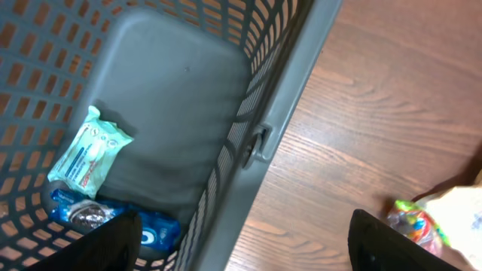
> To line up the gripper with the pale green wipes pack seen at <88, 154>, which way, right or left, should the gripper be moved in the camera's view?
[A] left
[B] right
A
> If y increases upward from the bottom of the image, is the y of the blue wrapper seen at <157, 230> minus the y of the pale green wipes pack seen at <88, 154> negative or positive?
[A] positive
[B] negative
B
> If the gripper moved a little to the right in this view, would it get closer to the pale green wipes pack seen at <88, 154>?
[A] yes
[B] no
B
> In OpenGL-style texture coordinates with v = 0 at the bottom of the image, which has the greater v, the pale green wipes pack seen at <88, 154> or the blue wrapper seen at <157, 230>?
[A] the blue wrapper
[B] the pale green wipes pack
B
